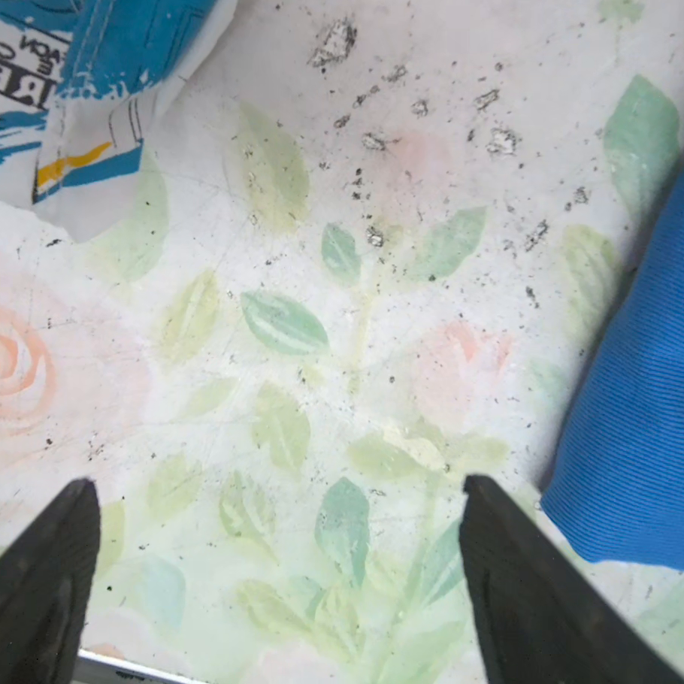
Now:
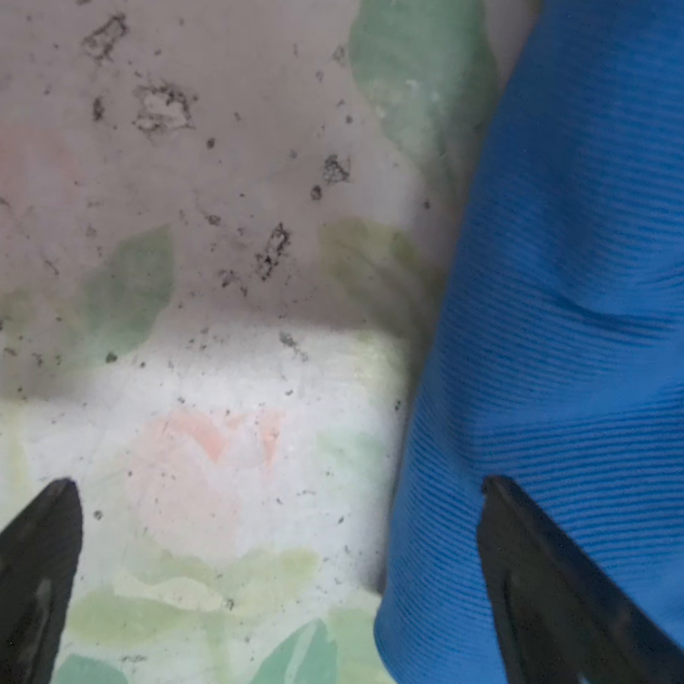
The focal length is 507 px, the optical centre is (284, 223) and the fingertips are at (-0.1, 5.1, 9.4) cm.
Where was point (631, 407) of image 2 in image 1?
out of view
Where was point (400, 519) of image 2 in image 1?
[578, 420]
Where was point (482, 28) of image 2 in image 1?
[676, 134]
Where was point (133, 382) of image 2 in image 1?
[439, 296]
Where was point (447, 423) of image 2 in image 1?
[630, 353]
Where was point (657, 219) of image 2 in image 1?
out of view
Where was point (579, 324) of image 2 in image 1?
out of view
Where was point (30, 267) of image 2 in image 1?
[409, 213]
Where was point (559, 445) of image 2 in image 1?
out of view
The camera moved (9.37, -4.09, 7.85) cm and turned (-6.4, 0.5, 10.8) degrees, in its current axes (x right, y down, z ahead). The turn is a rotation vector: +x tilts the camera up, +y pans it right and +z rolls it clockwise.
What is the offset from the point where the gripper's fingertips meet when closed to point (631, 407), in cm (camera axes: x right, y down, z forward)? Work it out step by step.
Match in image 1: out of view, so can't triangulate
Depth by eye ≈ 11.3 cm
Right of the camera ≈ 7.8 cm
Down from the camera ≈ 3.9 cm
From the fingertips = (right, down, depth) - fingertips = (7.8, 3.9, 11.3) - (-0.1, 5.1, 9.4) = (7.9, -1.2, 1.9) cm
Between the fingers? no
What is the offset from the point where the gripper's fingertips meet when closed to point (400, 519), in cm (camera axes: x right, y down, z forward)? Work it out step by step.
Match in image 1: (578, 420)
Lens distortion: small
Without the rotation = (578, 420) rotated by (6.4, -0.5, -10.8) degrees = (589, 302)
Parallax in y = 302 - 519 = -217 px
Pixels from centre = 302 - 223 = 79 px
Depth = (focal length × move down - pixels from centre × move ahead) / parallax = (507 × (-4.09) - 79 × 7.85) / (-217) = (-2073.63 - 620.15) / (-217) = -2693.78 / (-217) = 12.4 cm
Right of the camera ≈ 2.9 cm
Down from the camera ≈ 6.8 cm
From the fingertips = (right, down, depth) - fingertips = (2.9, 6.8, 12.4) - (-0.1, 5.1, 9.4) = (3.0, 1.7, 3.0) cm
Between the fingers? no
